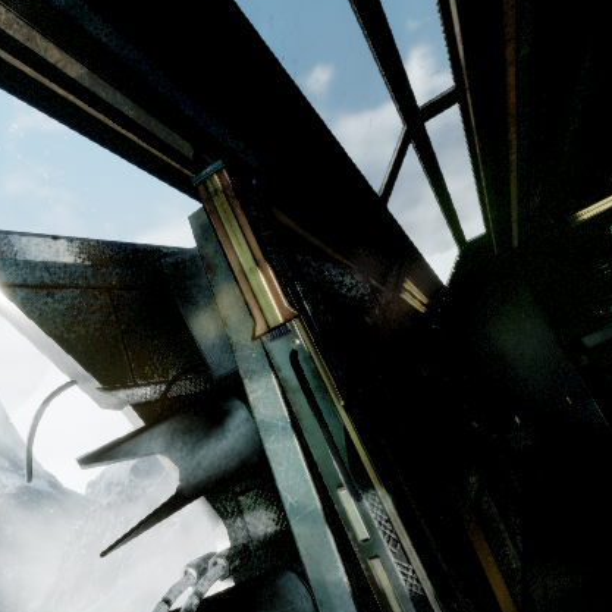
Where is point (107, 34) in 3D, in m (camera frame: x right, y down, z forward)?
(-0.57, -0.78, 1.34)

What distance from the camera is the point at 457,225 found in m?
5.94

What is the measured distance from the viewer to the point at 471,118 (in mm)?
3836

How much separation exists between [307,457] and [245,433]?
0.34 m

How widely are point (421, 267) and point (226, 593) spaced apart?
13.4 feet

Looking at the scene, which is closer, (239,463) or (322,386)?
(322,386)

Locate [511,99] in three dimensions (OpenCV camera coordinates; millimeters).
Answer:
(1647, -1657, 3796)

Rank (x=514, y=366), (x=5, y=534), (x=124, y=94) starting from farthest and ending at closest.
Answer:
(x=5, y=534) → (x=514, y=366) → (x=124, y=94)

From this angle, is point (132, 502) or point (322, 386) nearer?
point (322, 386)

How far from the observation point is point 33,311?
178 centimetres

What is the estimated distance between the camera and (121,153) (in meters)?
1.56

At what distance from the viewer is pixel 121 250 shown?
2.04 m

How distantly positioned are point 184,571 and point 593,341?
367 inches

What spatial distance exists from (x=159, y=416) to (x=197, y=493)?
419mm

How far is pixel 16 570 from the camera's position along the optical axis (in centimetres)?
3643

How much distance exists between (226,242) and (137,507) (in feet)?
76.4

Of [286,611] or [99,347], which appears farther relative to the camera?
[99,347]

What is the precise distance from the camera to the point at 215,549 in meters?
13.3

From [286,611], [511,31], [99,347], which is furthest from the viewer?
[511,31]

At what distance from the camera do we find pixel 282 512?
2.15 m

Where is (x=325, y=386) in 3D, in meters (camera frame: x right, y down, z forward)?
(0.06, 0.27, 1.54)

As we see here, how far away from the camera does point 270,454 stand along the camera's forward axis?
1.70 meters

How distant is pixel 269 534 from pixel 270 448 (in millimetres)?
596
